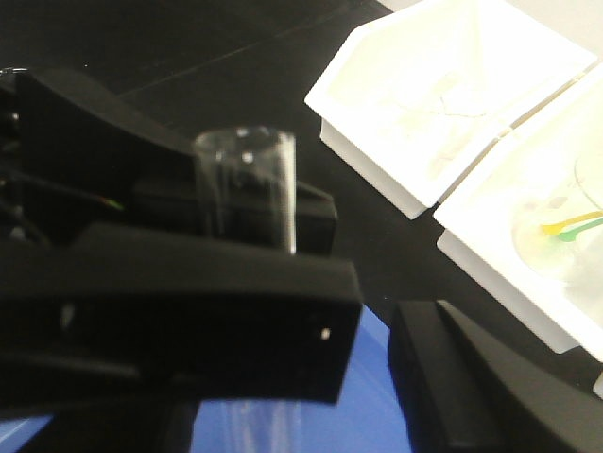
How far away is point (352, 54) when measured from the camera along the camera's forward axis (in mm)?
444

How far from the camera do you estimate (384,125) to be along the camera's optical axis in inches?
18.69

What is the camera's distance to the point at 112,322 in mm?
75

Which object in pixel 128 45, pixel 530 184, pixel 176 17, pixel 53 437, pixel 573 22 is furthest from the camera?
pixel 176 17

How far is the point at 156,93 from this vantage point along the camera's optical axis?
0.51m

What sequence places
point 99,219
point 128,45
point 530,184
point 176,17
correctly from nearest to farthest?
point 99,219
point 530,184
point 128,45
point 176,17

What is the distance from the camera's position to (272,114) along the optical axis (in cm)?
52.4

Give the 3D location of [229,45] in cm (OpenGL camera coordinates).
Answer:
(-9.1, 22.8, -58.7)

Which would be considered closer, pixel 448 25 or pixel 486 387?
pixel 486 387

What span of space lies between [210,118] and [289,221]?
431 millimetres

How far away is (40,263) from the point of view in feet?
0.24

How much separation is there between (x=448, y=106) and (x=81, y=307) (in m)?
0.54

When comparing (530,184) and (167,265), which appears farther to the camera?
(530,184)

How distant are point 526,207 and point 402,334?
0.38 m

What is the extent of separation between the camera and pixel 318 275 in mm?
73

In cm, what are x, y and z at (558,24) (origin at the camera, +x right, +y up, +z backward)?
(27.3, 21.6, -49.7)

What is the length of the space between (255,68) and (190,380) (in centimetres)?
53.7

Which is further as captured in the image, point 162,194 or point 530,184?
point 530,184

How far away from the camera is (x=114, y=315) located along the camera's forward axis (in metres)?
0.07

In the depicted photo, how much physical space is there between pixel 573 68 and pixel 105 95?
0.51 meters

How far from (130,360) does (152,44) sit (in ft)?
1.84

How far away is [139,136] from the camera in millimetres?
128

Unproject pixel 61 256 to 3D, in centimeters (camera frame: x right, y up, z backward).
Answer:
(-3.8, -0.5, -7.6)
